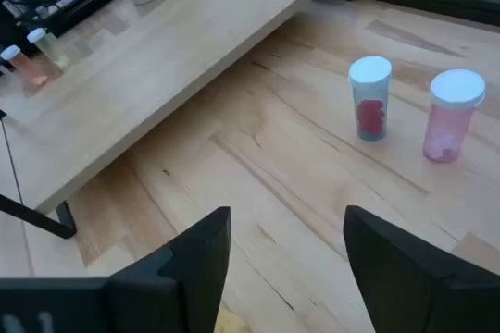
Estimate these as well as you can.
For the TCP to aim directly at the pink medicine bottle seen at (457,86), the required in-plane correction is 0.10 m to the right and 0.04 m up.
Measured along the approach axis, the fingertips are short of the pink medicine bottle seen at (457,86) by 0.08 m.
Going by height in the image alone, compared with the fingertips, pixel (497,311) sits lower.
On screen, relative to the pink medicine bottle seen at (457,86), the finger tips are lower.
